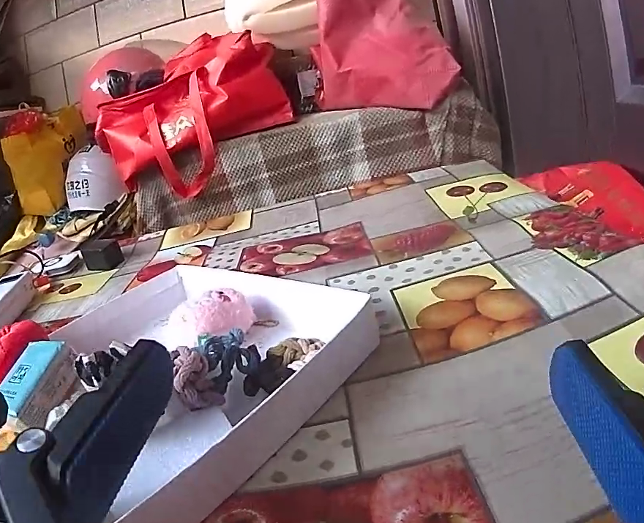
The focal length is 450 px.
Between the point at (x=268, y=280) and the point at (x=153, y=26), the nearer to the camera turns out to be the point at (x=268, y=280).
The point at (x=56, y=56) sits 108 cm from the camera.
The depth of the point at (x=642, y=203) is 60 cm.
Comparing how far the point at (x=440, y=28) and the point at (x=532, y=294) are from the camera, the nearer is the point at (x=532, y=294).
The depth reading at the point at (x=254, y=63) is 83 cm.
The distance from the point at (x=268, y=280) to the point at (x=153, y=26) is 104 cm.
